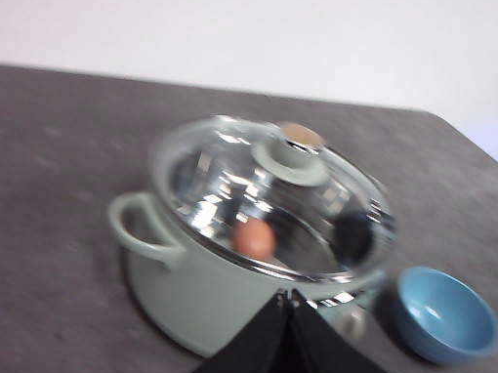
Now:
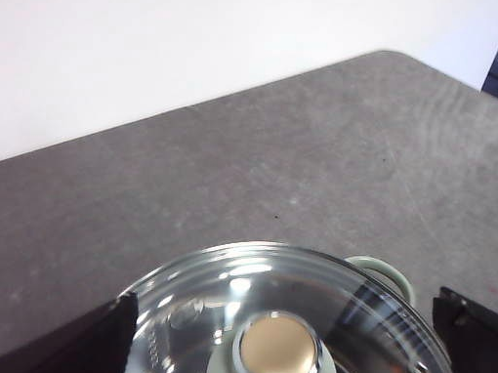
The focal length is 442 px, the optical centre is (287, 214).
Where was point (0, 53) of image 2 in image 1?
[159, 1]
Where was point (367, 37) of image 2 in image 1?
[416, 97]
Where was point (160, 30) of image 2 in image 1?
[266, 28]
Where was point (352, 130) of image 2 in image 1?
[381, 147]
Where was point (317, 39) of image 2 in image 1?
[376, 82]
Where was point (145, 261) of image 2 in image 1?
hidden
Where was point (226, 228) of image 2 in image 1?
hidden
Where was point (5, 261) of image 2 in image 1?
[114, 127]
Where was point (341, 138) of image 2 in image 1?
[371, 148]
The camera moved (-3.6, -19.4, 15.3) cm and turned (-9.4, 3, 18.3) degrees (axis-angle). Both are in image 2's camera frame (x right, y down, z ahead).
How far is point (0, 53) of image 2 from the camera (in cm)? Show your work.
Match in image 1: (159, 1)
Lens distortion: small
Corrected for the turn = (159, 1) rotated by (9.4, -3, -18.3) degrees = (40, -38)
Shift in y = -38 - 53 = -91 px
Pixels from centre = -38 - 214 = -252 px
Depth = (focal length × move down - pixels from centre × move ahead) / shift = (442 × (-19.4) - (-252) × 15.3) / (-91) = (-8574.8 - (-3855.6)) / (-91) = -4719.2 / (-91) = 51.9 cm
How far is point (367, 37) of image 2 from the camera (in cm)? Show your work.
Match in image 1: (416, 97)
Lens distortion: small
Corrected for the turn = (416, 97) rotated by (9.4, -3, -18.3) degrees = (342, -16)
Shift in y = -16 - 37 = -53 px
Pixels from centre = -16 - 214 = -230 px
Depth = (focal length × move down - pixels from centre × move ahead) / shift = (442 × (-19.4) - (-230) × 15.3) / (-53) = (-8574.8 - (-3519)) / (-53) = -5055.8 / (-53) = 95.4 cm
